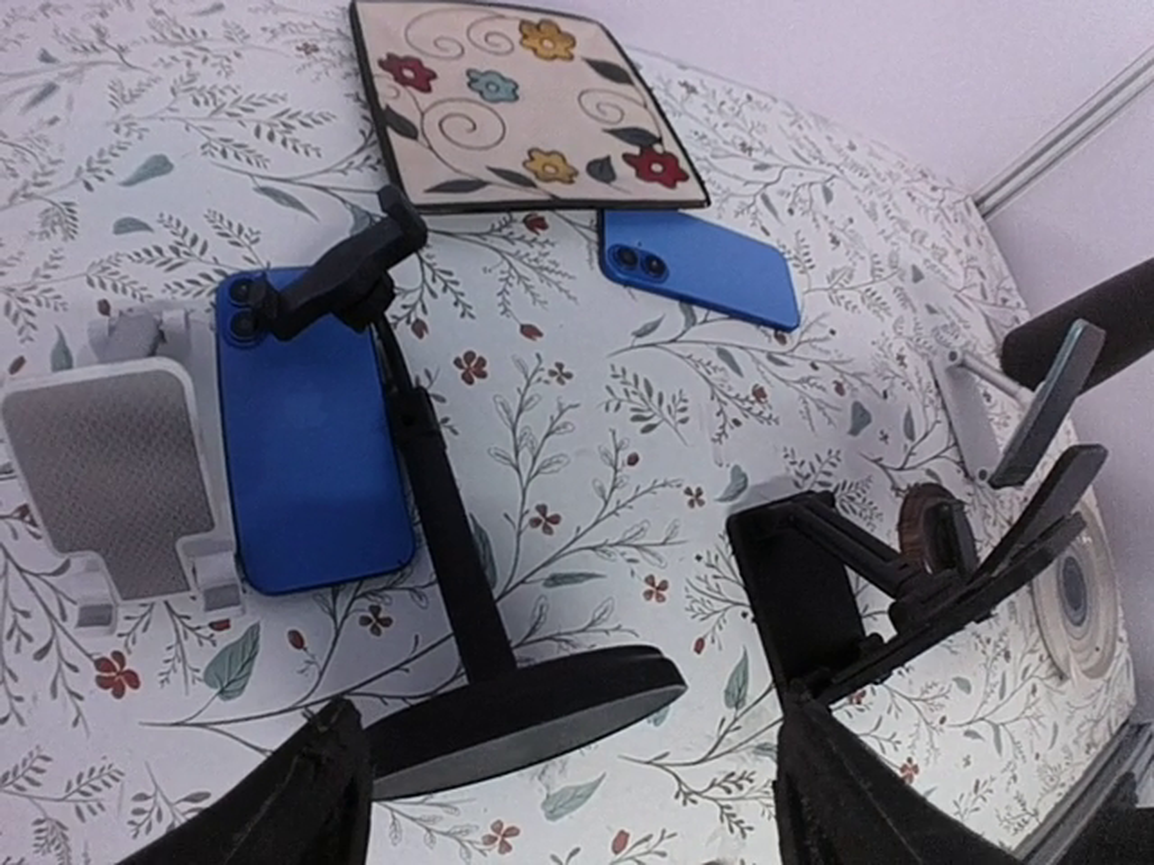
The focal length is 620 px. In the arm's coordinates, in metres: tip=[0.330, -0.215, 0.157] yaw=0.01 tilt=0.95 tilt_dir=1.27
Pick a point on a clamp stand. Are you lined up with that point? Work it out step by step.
Clamp stand: pixel (518, 716)
Where the gripper would land if lowered vertically: (495, 722)
Gap right in the picture ≈ 0.006 m
Gap up in the picture ≈ 0.002 m
Picture right, in the arm's axes = (cos(yaw), sin(yaw)) = (cos(0.01), sin(0.01)) = (1.000, 0.010)
Picture up, in the arm's axes = (-sin(yaw), cos(yaw)) = (-0.010, 1.000)
Move = gap right · picture right + gap up · picture up = 0.006 · (1.000, 0.010) + 0.002 · (-0.010, 1.000) = (0.006, 0.002) m
Target = tip + move = (0.330, -0.215) + (0.006, 0.002) = (0.336, -0.213) m
Length of the move = √(0.006² + 0.002²) = 0.006 m
Lined up (within 0.02 m)? 0.006 < 0.02, so yes
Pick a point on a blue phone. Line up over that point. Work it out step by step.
Blue phone: pixel (671, 253)
Where the gripper would land if lowered vertically: (495, 722)
Gap right in the picture ≈ 0.126 m
Gap up in the picture ≈ 0.257 m
Picture right, in the arm's axes = (cos(yaw), sin(yaw)) = (cos(0.01), sin(0.01)) = (1.000, 0.010)
Picture up, in the arm's axes = (-sin(yaw), cos(yaw)) = (-0.010, 1.000)
Move = gap right · picture right + gap up · picture up = 0.126 · (1.000, 0.010) + 0.257 · (-0.010, 1.000) = (0.123, 0.258) m
Target = tip + move = (0.330, -0.215) + (0.123, 0.258) = (0.453, 0.043) m
Length of the move = √(0.123² + 0.258²) = 0.286 m
Lined up to begin with (within 0.02 m)? 0.286 ≥ 0.02, so no
